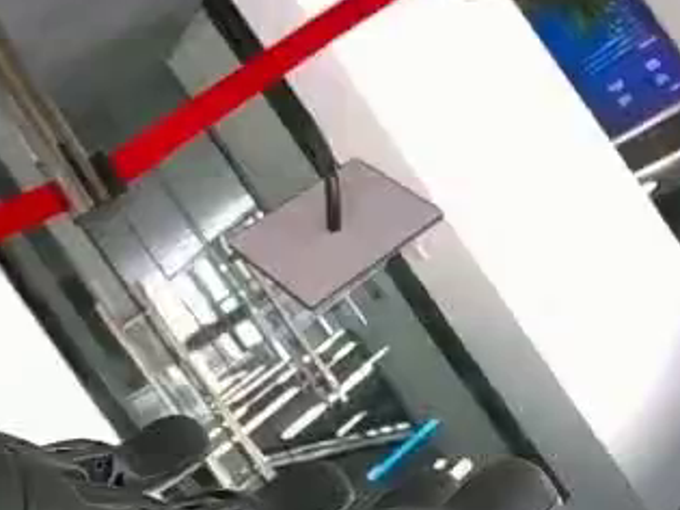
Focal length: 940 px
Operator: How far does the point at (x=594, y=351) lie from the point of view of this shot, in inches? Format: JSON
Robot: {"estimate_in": 138.1}
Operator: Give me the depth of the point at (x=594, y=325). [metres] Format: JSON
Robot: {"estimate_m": 3.539}
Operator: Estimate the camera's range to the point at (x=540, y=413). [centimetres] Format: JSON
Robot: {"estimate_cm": 358.7}
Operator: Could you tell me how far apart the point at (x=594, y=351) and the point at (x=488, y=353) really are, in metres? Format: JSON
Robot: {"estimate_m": 0.399}
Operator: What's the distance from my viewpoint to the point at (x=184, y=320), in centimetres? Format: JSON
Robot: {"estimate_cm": 407.8}
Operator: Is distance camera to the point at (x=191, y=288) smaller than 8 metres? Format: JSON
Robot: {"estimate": true}
